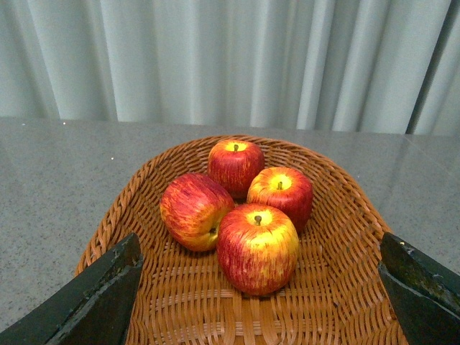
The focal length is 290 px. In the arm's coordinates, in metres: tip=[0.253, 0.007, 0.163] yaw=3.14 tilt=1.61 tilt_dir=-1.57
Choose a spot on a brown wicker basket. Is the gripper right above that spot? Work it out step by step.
Brown wicker basket: pixel (334, 302)
Spot straight below the gripper: below the picture
Error right in the picture ≈ 0.085 m
Error up in the picture ≈ 0.085 m
Picture right, in the arm's axes = (cos(yaw), sin(yaw)) = (cos(3.14), sin(3.14)) = (-1.000, 0.002)
Picture up, in the arm's axes = (-sin(yaw), cos(yaw)) = (-0.002, -1.000)
Move = error right × picture right + error up × picture up = 0.085 × (-1.000, 0.002) + 0.085 × (-0.002, -1.000) = (-0.085, -0.085) m
Goal = tip + move = (0.253, 0.007) + (-0.085, -0.085) = (0.168, -0.078) m
Length of the move = √((-0.085)² + (-0.085)²) = 0.120 m
Lined up (within 0.02 m)? 0.120 ≥ 0.02, so no
